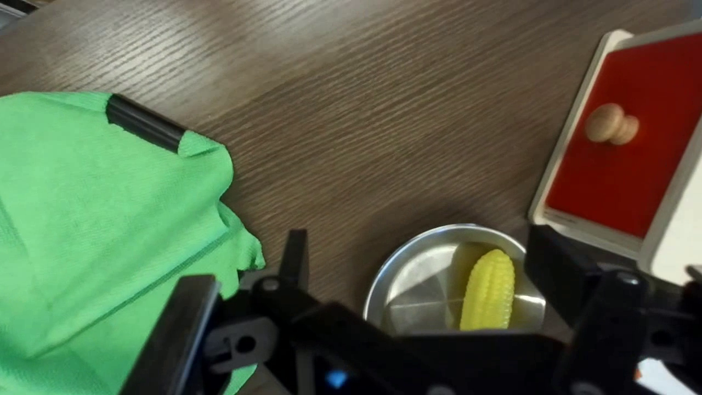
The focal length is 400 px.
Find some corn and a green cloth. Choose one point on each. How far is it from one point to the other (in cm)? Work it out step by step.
Corn: pixel (489, 287), depth ≈ 30.1 cm
Green cloth: pixel (110, 220), depth ≈ 28.5 cm
Gap across the image ≈ 27.8 cm
Depth gap = 30.1 - 28.5 = 1.6 cm
Distance = sqrt(gap across the image^2 + depth gap^2) = sqrt(27.8^2 + 1.6^2) = 27.8 cm
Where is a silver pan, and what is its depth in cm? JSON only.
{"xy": [419, 302], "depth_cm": 32.4}
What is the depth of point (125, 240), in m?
0.288
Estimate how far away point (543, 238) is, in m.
0.143
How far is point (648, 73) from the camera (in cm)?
24.6
